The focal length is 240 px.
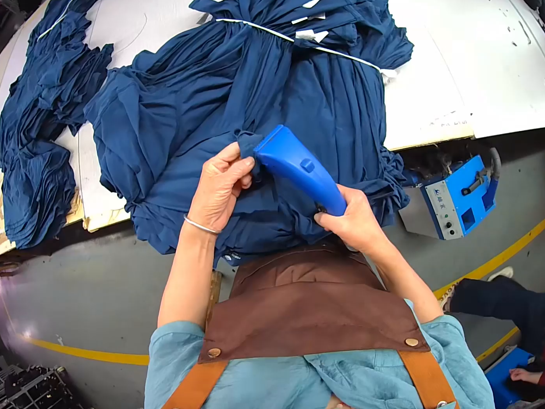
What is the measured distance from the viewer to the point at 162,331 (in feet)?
0.97

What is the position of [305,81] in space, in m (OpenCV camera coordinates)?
(0.068, -0.254, 0.450)

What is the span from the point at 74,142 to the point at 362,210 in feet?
2.76

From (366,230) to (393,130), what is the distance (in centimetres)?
34.0

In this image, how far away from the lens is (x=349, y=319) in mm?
218

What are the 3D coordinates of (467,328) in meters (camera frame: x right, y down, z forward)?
(1.476, 0.948, 1.181)

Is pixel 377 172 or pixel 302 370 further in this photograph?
pixel 377 172

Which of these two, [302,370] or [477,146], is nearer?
[302,370]

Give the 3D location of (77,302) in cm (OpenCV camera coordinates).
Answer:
(-180.2, 89.9, 151.8)

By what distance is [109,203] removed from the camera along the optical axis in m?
0.57

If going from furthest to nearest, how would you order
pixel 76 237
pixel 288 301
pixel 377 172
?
pixel 76 237 > pixel 377 172 > pixel 288 301

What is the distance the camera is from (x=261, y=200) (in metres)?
0.39

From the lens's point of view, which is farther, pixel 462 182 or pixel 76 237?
pixel 76 237

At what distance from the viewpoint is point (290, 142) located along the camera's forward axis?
0.989ft

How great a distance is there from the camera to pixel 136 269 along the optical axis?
4.546 feet

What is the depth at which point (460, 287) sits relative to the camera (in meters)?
1.17

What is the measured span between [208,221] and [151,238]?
0.686 feet

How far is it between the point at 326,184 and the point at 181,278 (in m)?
0.24

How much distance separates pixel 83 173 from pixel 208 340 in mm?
680

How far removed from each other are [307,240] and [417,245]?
1221 millimetres

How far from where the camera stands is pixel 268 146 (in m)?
0.31

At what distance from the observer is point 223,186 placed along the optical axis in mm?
303

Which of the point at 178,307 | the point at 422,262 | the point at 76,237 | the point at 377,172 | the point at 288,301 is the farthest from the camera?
the point at 76,237
